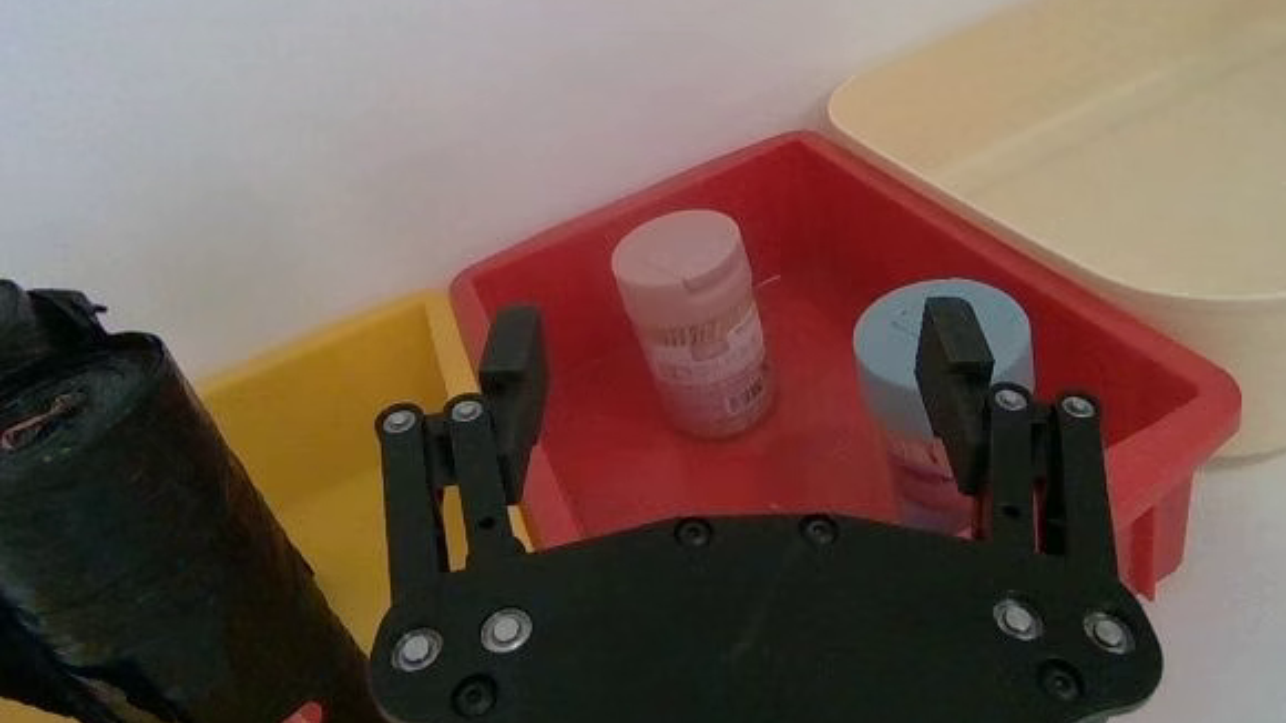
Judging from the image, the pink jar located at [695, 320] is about 0.09 m long.
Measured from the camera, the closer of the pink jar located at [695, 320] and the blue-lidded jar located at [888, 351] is the blue-lidded jar.
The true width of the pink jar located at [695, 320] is 0.05 m.
